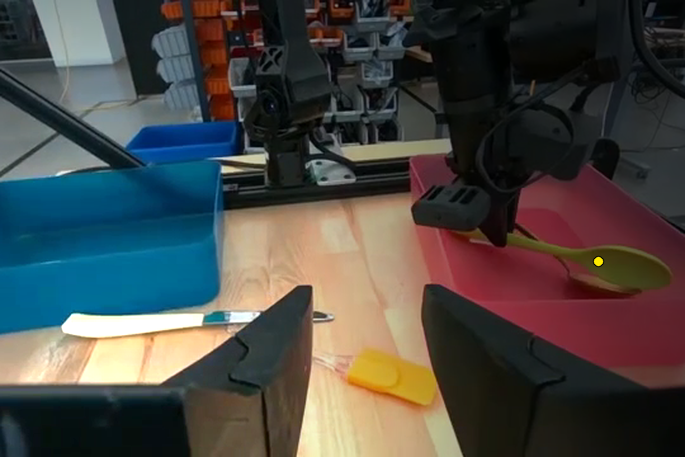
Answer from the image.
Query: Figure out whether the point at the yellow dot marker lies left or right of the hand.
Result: My answer: right.
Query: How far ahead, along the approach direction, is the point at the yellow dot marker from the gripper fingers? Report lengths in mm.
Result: Around 214 mm forward.
